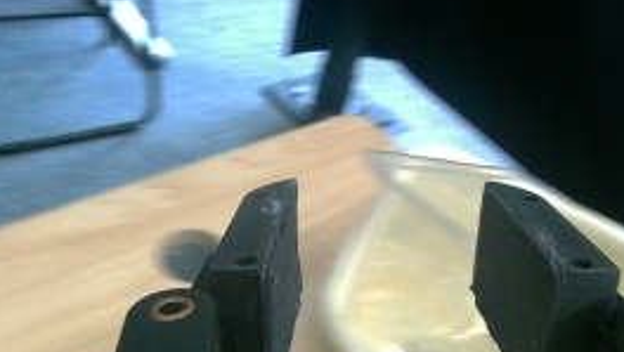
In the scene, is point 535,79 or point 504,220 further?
point 535,79

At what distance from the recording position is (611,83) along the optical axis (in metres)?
1.090

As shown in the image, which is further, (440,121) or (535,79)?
(440,121)

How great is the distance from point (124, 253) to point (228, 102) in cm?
121.7

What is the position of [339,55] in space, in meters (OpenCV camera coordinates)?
(0.081, -0.343, 1.492)

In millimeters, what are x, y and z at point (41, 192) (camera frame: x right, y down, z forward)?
(-595, 39, 1166)

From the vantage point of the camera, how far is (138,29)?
5.431ft

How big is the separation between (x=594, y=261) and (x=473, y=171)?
0.752ft

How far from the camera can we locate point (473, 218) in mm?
304

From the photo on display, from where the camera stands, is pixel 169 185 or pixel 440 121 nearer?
pixel 169 185

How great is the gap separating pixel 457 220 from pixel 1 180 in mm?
1156

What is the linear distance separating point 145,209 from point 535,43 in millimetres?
1096

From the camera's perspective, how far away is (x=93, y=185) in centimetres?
121.2

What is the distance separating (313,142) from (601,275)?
17.31 inches

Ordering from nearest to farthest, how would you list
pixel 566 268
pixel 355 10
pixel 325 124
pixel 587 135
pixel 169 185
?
pixel 566 268
pixel 169 185
pixel 325 124
pixel 587 135
pixel 355 10

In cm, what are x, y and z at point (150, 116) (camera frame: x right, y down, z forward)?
(-42.3, -15.3, 139.2)

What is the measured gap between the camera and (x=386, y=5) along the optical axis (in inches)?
56.90

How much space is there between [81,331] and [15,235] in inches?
3.62

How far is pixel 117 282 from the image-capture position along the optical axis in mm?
351

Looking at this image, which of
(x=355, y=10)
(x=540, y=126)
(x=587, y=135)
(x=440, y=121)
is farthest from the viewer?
(x=440, y=121)

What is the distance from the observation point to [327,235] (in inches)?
16.66

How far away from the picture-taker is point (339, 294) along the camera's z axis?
7.93 inches

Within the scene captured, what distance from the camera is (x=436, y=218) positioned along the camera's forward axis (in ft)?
0.999
